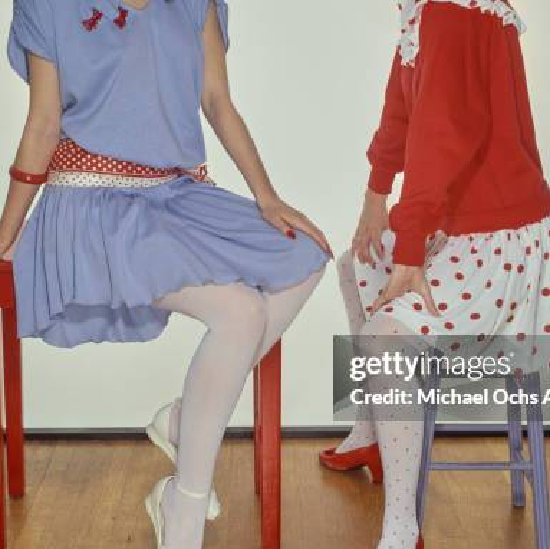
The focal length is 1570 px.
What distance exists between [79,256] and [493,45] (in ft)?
2.86

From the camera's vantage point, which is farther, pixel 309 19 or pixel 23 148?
pixel 309 19

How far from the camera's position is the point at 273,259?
3.04 metres

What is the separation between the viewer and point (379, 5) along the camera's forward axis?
4.01 meters

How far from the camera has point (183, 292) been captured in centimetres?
297

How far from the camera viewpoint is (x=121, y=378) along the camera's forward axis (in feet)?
13.4

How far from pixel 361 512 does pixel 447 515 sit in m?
0.18

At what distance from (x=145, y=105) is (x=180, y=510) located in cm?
78

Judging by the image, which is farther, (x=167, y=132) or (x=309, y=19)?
(x=309, y=19)

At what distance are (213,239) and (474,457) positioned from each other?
1.09m

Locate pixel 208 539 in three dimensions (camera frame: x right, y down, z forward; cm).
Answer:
(-14, 55, 326)

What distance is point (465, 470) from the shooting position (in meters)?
3.50

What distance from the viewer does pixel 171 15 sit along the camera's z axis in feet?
9.98

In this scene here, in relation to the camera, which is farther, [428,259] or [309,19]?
[309,19]

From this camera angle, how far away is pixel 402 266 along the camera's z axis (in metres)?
2.97

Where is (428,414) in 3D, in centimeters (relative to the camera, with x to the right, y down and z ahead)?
(31, 28, 321)

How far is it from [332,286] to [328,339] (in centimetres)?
15

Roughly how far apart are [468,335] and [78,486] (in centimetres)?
104

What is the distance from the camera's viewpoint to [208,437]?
9.78 feet

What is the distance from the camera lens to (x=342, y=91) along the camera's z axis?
13.2 feet

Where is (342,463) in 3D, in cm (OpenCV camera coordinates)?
(16, 44, 365)
